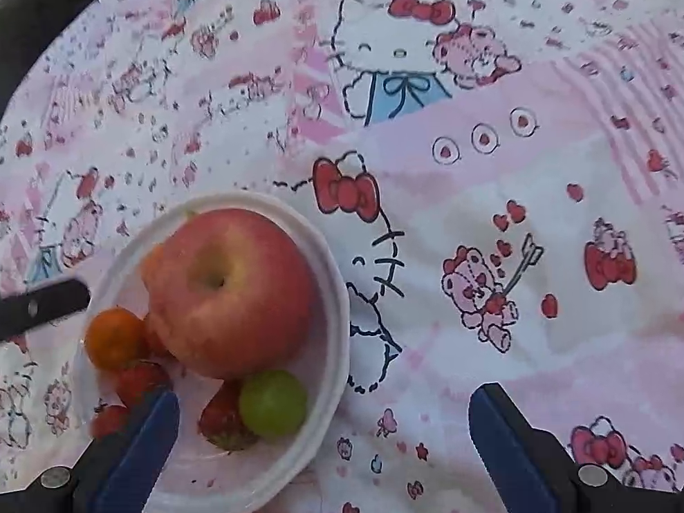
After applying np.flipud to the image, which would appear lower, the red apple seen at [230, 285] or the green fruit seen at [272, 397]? The red apple
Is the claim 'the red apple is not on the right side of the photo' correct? Yes
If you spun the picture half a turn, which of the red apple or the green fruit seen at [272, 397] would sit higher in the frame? The green fruit
